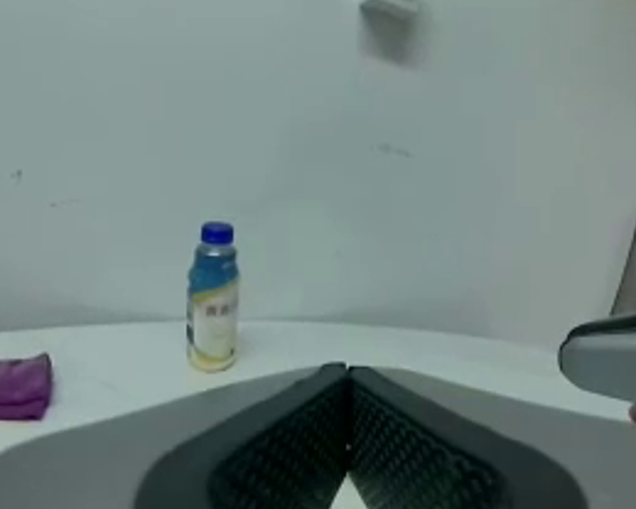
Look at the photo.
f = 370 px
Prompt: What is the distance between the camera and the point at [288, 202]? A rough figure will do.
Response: 60 cm

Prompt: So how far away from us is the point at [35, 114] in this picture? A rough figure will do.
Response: 44 cm

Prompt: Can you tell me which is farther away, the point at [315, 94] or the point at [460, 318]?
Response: the point at [460, 318]

